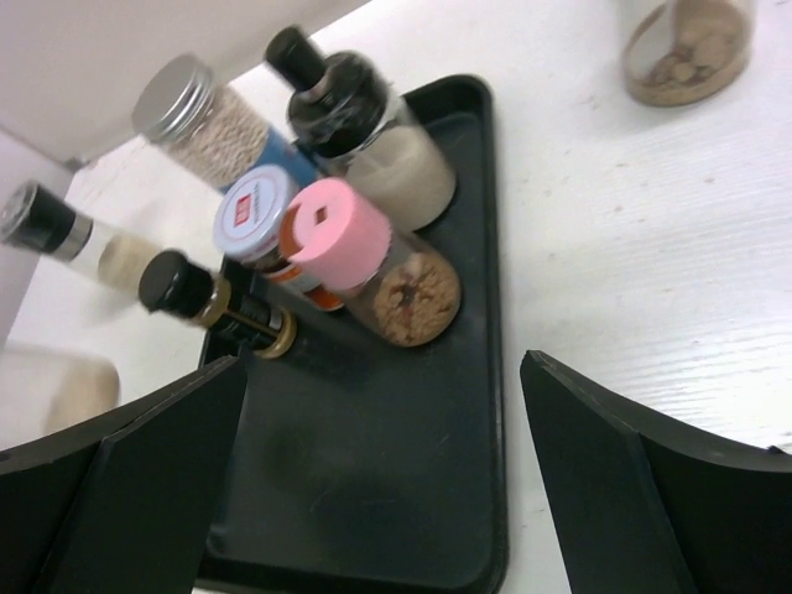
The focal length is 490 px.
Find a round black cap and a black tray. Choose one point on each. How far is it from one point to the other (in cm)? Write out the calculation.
Round black cap: at (177, 287), depth ~ 28.4 cm
Black tray: at (366, 485), depth ~ 28.5 cm
Offset in the image plane ~ 16.1 cm
Depth offset = 28.5 - 28.4 = 0.1 cm
Total distance = sqrt(offset in the image plane**2 + depth offset**2) = sqrt(16.1**2 + 0.1**2) = 16.1 cm
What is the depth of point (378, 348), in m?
0.320
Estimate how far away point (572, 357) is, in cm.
25.3
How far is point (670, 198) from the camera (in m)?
0.259
